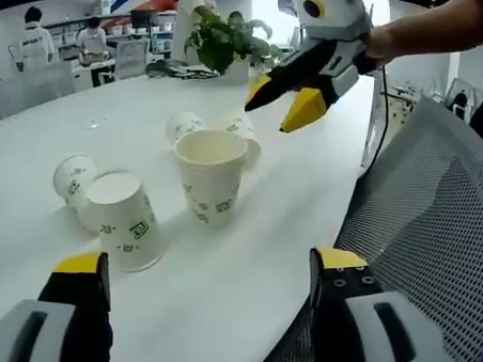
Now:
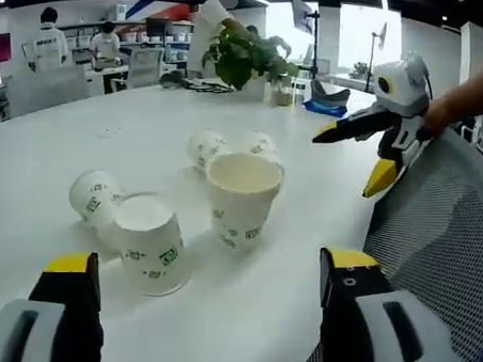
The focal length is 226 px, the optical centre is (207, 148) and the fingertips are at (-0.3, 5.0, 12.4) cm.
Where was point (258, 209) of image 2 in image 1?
[226, 182]
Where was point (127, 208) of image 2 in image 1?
[99, 185]
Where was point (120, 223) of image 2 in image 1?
[90, 198]
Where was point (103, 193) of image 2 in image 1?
[82, 176]
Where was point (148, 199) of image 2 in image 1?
[119, 176]
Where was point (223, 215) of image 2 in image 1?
[192, 188]
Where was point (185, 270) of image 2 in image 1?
[159, 245]
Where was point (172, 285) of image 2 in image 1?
[148, 260]
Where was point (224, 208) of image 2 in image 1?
[192, 182]
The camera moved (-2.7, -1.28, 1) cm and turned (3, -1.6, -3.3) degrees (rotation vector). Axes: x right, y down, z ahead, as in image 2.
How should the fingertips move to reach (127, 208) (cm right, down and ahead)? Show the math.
Same point in image 1: (99, 185)
Lens distortion: too large to triangulate
Depth by eye ≈ 17.8 cm
Right of the camera ≈ -6.8 cm
Down from the camera ≈ 5.1 cm
Offset = (right, down, depth) − fingertips = (-6.8, 5.1, 17.8) − (-0.3, 5.0, 12.4) = (-6.5, 0.1, 5.4) cm
Between the fingers? no
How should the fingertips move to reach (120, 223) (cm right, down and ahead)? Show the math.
Same point in image 1: (90, 198)
Lens distortion: too large to triangulate
Depth by eye ≈ 16.0 cm
Right of the camera ≈ -6.9 cm
Down from the camera ≈ 5.9 cm
Offset = (right, down, depth) − fingertips = (-6.9, 5.9, 16.0) − (-0.3, 5.0, 12.4) = (-6.6, 0.9, 3.6) cm
Between the fingers? no
